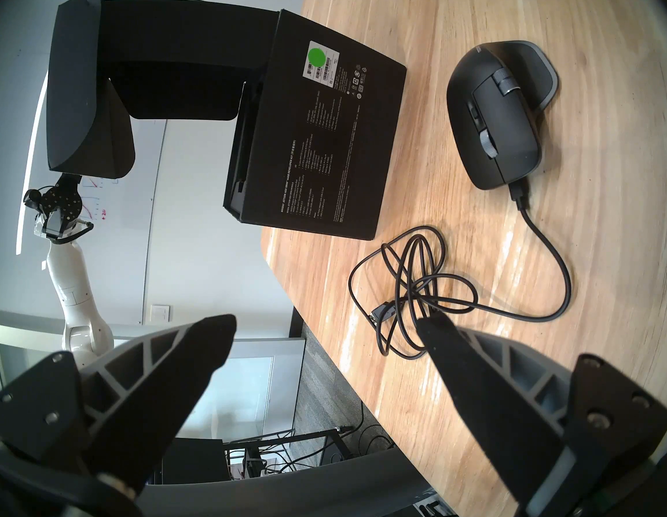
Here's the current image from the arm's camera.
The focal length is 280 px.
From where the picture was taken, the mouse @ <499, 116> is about 16.1 centimeters away.
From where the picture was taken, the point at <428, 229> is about 25.5 centimeters away.
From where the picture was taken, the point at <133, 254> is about 175.3 centimeters away.
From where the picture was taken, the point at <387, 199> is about 31.5 centimeters away.
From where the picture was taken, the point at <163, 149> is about 172.4 centimeters away.
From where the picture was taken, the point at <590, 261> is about 14.2 centimeters away.
